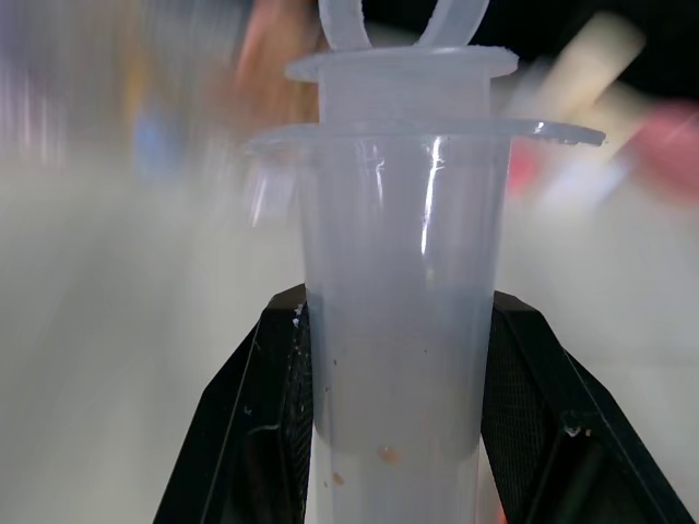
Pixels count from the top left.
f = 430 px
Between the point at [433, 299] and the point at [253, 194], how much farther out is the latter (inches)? 8.8
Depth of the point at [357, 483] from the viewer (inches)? 3.5
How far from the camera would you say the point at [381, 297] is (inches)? 2.9
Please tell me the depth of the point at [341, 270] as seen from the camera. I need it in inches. 3.0
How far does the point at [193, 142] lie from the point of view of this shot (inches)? 12.0
